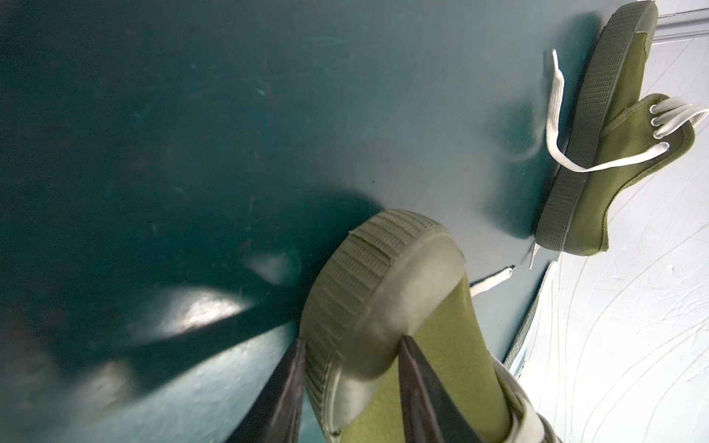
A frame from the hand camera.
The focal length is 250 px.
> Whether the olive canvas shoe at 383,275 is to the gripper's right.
yes
